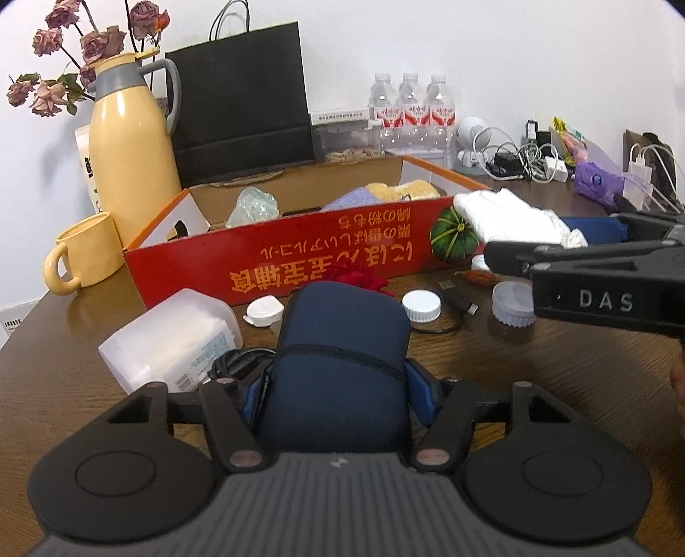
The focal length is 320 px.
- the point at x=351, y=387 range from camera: 0.123 m.
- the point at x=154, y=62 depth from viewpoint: 0.333 m.
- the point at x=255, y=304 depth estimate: 0.244 m.
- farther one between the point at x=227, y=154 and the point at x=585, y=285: The point at x=227, y=154.
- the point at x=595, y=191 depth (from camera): 0.457 m.
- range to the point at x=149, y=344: 0.165 m.
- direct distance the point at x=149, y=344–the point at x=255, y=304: 0.094 m.
